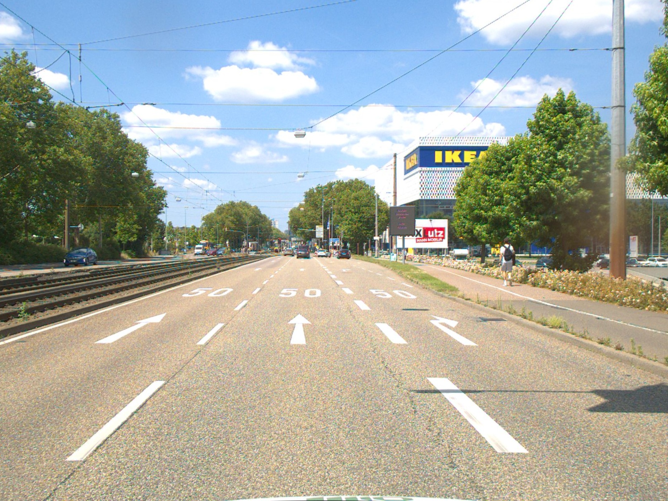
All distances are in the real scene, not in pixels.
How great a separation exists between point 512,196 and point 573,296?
7.40 m

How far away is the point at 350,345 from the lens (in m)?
11.1

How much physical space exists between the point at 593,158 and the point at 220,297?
15.2m

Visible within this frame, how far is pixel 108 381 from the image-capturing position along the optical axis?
26.8 ft

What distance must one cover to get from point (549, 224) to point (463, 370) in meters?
19.8

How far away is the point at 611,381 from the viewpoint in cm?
838

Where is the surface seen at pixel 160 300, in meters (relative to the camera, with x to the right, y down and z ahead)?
(-5.27, 1.45, 20.39)

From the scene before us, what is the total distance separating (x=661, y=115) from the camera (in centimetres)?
1462

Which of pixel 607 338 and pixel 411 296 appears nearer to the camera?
pixel 607 338

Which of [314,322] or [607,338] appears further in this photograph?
[314,322]

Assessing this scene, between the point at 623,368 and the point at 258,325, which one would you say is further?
the point at 258,325

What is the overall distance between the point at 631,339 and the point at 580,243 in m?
16.4

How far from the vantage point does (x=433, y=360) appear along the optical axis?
9857 millimetres

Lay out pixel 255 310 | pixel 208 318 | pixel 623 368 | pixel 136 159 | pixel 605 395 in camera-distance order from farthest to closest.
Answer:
1. pixel 136 159
2. pixel 255 310
3. pixel 208 318
4. pixel 623 368
5. pixel 605 395

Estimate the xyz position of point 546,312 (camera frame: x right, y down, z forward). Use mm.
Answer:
(4830, 1355, 15424)

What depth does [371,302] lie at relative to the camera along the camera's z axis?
19833 millimetres

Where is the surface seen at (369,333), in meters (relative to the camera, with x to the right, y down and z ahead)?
(0.67, 1.50, 12.81)

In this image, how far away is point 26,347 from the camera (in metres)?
10.8

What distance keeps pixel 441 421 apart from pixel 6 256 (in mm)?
54870

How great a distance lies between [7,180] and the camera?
179 feet

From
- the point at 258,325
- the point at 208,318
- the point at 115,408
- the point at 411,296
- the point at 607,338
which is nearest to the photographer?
the point at 115,408

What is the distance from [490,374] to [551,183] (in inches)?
735

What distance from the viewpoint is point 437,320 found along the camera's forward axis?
15415mm
